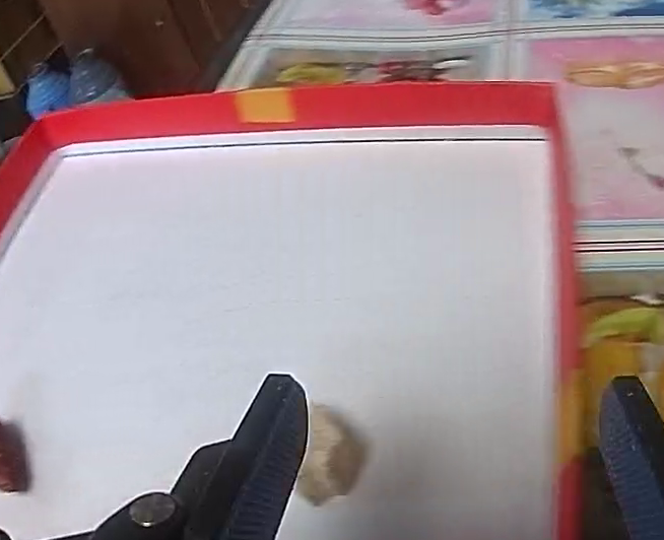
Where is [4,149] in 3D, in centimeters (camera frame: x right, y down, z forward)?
(-109.3, -36.3, 183.6)

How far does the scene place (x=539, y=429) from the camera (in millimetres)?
172

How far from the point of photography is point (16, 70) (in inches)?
71.93

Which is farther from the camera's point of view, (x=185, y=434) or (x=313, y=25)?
(x=313, y=25)

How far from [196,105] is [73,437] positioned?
0.153 m

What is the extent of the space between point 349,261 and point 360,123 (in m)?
0.068

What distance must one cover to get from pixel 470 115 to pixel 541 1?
0.433 ft

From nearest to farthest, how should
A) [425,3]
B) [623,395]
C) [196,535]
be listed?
1. [196,535]
2. [623,395]
3. [425,3]

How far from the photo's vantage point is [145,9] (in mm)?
1410

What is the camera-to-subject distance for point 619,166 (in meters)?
0.230

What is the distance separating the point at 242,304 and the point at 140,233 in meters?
0.069

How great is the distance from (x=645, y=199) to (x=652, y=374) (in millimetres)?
76

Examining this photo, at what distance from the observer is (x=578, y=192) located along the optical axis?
0.229m

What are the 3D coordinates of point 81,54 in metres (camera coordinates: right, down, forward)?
(-0.665, -0.530, 1.460)

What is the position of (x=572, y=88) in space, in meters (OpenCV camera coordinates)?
(0.110, -0.084, 0.267)

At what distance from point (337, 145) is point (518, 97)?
81 millimetres

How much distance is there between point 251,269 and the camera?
0.237 m

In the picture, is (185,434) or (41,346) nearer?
(185,434)

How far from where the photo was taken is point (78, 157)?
0.315m

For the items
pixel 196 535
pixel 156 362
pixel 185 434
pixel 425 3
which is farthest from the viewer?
pixel 425 3

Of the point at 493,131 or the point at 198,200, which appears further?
the point at 198,200

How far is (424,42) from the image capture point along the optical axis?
32.3 centimetres

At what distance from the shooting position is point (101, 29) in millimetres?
1495
